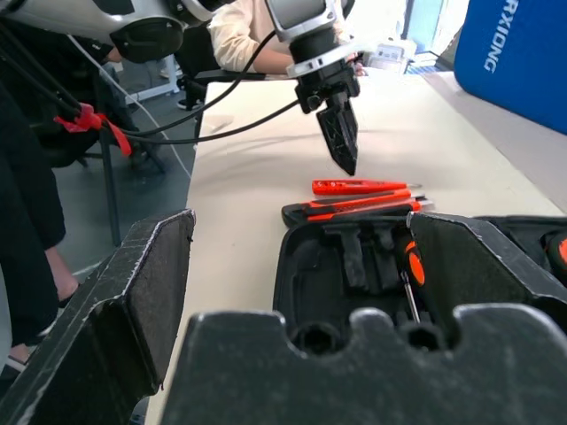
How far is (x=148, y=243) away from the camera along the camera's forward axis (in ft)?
0.225

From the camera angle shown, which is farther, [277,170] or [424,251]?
[277,170]

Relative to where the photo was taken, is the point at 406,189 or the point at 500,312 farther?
the point at 406,189

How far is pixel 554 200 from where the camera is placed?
363 mm

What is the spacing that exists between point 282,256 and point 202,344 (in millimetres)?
225

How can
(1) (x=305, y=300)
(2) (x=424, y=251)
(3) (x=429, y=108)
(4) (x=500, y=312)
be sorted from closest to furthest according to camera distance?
(4) (x=500, y=312) < (2) (x=424, y=251) < (1) (x=305, y=300) < (3) (x=429, y=108)

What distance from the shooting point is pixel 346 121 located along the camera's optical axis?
349 mm

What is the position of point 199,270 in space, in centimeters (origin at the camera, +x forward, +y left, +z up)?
(29.9, 6.9, -5.1)

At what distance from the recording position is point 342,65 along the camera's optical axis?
1.065ft

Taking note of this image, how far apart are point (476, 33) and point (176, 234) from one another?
612 mm

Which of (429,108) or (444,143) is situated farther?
(429,108)

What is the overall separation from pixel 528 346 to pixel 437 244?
0.044 metres

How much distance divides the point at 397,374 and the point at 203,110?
19.94 inches

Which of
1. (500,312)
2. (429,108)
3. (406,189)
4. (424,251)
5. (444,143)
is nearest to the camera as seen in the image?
(500,312)

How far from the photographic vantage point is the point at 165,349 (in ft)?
0.239

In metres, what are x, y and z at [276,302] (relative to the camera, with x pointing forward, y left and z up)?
(0.238, 0.003, -0.062)

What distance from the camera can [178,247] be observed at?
0.085 meters

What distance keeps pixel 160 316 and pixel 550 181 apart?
1.497 ft

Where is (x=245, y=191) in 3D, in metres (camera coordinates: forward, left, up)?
(0.384, 0.039, 0.020)

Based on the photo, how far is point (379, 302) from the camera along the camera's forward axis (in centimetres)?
26.0

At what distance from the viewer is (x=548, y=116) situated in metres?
0.477

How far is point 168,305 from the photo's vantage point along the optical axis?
3.01 inches

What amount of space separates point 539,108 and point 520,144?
0.263 ft
